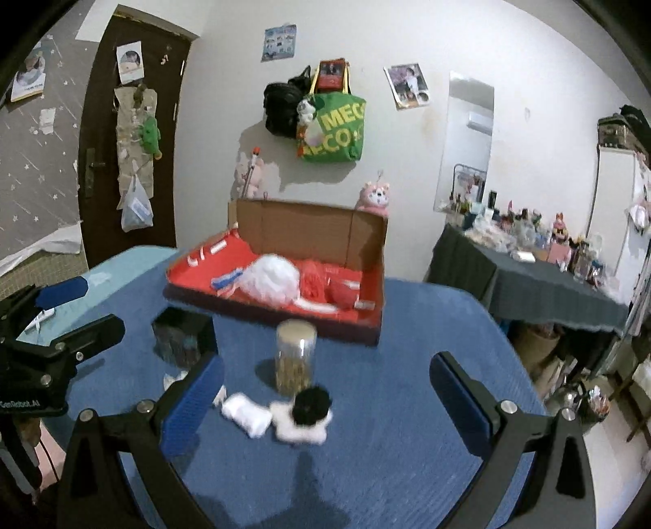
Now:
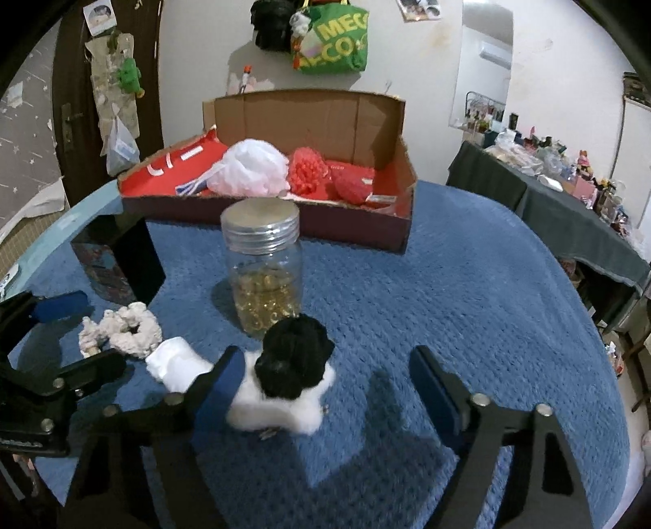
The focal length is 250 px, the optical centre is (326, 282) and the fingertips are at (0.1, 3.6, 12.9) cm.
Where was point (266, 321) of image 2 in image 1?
[294, 387]
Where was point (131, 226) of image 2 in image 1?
[205, 323]
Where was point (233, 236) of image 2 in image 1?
[282, 343]
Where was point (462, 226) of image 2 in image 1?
[424, 321]
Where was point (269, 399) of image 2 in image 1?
[298, 426]
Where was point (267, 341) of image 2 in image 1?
[298, 397]
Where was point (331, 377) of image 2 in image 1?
[330, 417]
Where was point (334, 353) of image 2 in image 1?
[332, 404]
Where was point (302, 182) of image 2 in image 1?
[308, 289]
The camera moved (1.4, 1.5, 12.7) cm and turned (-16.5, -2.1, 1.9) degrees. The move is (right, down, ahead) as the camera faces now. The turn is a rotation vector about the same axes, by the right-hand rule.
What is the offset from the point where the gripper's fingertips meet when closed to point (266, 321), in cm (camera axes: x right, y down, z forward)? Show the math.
Same point in image 1: (294, 387)
Lens distortion: small
With the camera's turn undone = (294, 387) rotated by (16.5, 2.1, -1.9) degrees = (307, 310)
Parallax in x = 307 − 266 = 41 px
Pixels from centre = 307 − 326 = -19 px
Depth = (focal length × move right − pixels from centre × move ahead) / parallax = (250 × 1.4 − (-19) × 12.7) / 41 = (350 − (-241.3)) / 41 = 591.3 / 41 = 14.4 cm
Right of the camera ≈ -3.6 cm
Down from the camera ≈ 2.3 cm
Offset = (right, down, depth) − fingertips = (-3.6, 2.3, 14.4) − (0.1, 3.6, 12.9) = (-3.7, -1.3, 1.5) cm
Would closing now pinch that exact spot? no
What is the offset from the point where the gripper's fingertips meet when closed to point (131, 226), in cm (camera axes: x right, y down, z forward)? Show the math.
Same point in image 1: (205, 323)
Lens distortion: too large to triangulate
Depth by eye ≈ 13.3 cm
Right of the camera ≈ -13.7 cm
Down from the camera ≈ -3.9 cm
Offset = (right, down, depth) − fingertips = (-13.7, -3.9, 13.3) − (0.1, 3.6, 12.9) = (-13.8, -7.5, 0.4) cm
Would closing now pinch that exact spot? no
